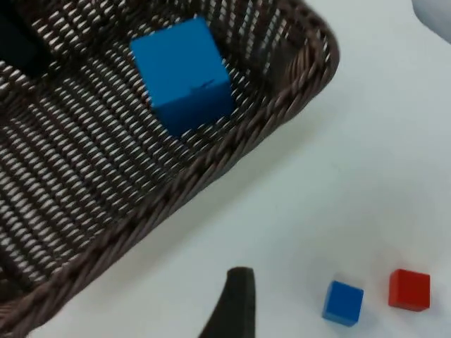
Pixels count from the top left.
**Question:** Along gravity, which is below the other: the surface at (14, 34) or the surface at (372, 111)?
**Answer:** surface at (372, 111)

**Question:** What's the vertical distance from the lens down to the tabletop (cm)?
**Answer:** 42.0

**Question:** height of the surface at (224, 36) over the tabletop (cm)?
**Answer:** 4.2

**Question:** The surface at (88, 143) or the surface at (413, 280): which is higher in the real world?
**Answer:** surface at (413, 280)

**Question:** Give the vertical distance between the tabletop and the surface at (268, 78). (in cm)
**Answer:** 3.1

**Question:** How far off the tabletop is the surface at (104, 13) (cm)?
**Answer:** 1.8

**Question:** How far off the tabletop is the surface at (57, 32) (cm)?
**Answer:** 2.7

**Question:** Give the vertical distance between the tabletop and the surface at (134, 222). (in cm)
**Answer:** 17.3

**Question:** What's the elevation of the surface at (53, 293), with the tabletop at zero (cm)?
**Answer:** 17.1

